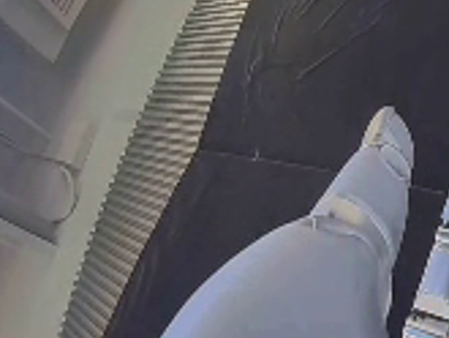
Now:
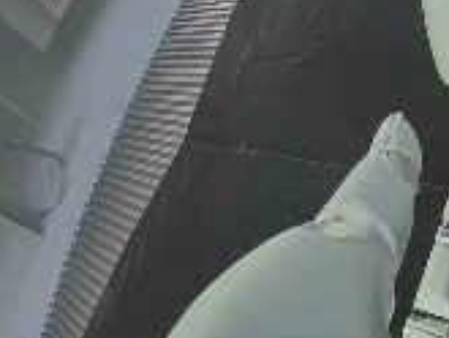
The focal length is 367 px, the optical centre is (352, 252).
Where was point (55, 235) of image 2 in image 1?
[68, 244]
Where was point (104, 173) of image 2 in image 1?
[116, 181]
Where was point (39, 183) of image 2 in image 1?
[52, 193]
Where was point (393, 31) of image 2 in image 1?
[404, 38]
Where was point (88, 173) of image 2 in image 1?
[100, 182]
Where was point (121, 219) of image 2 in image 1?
[132, 228]
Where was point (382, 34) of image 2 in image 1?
[393, 41]
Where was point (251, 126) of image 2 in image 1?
[264, 136]
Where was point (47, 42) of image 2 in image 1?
[57, 52]
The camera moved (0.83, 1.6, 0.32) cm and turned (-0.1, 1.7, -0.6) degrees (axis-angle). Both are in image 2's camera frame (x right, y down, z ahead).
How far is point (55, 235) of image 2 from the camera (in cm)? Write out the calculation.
Match in image 1: (68, 244)
Lens distortion: too large to triangulate
Depth by eye ≈ 135.2 cm
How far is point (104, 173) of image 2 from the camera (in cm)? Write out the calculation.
Match in image 1: (116, 181)
Lens distortion: too large to triangulate
Depth by eye ≈ 132.6 cm
